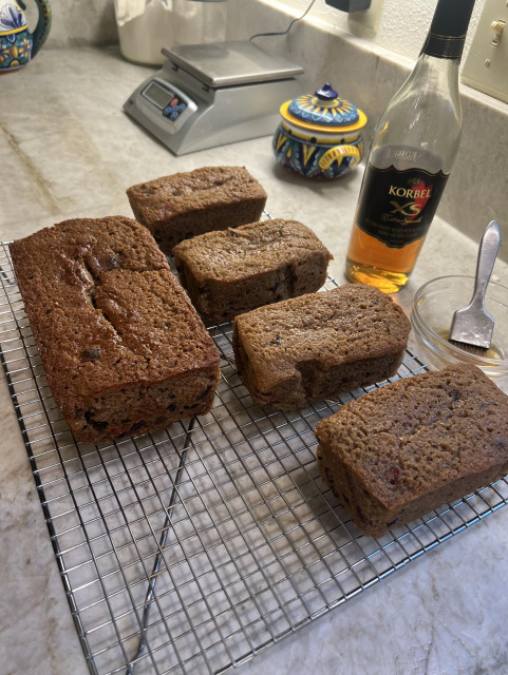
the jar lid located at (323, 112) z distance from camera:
32.9 in
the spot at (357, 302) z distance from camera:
25.4 in
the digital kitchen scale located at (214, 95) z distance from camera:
35.1 in
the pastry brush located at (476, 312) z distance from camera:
26.8 in
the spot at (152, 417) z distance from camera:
23.2 in
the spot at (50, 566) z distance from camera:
20.8 in
